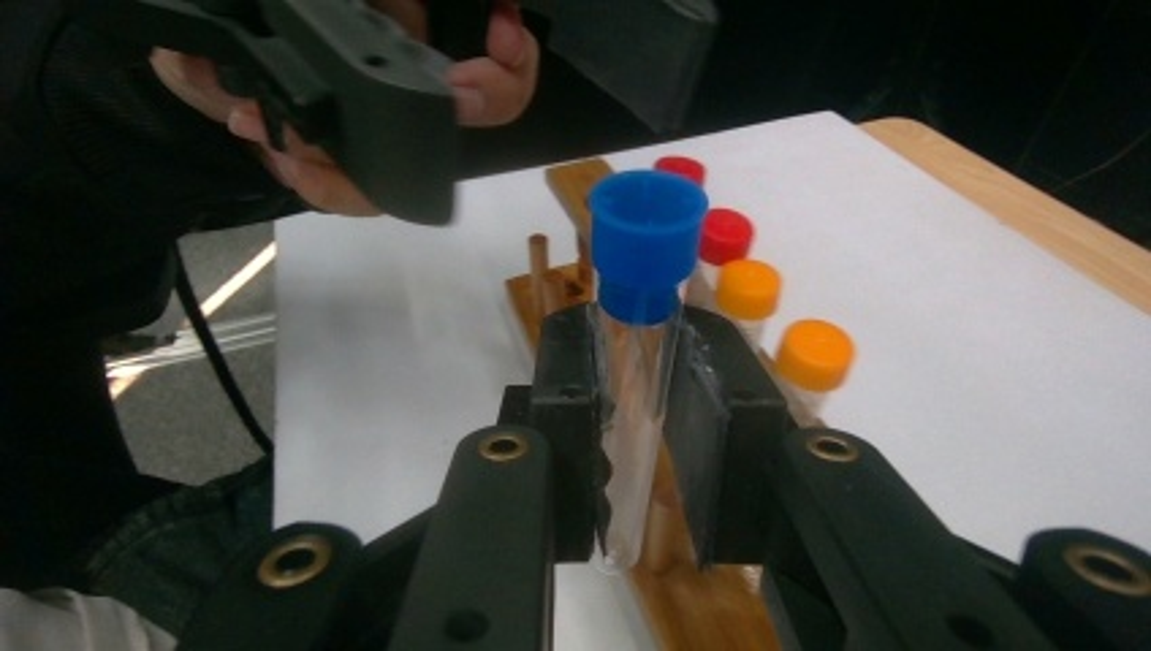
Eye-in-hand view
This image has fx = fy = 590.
physical length of the blue cap at 647,245 (cm) = 1.9
estimated width of the blue cap at 647,245 (cm) = 1.2
further back: the blue cap at 647,245 or the wooden rack at 560,185 = wooden rack
Distance (the blue cap at 647,245, the wooden rack at 560,185) (cm) = 26.3
